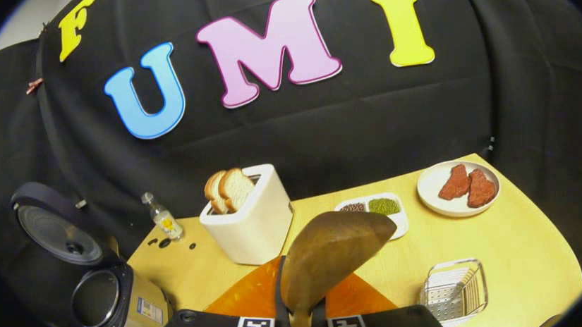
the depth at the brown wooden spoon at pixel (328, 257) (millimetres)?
72 millimetres
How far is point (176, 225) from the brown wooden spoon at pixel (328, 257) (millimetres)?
679 millimetres
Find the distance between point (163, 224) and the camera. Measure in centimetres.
57.0 centimetres
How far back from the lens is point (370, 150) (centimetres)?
67.5 centimetres
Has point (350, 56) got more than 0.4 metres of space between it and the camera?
yes
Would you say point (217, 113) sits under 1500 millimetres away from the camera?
yes
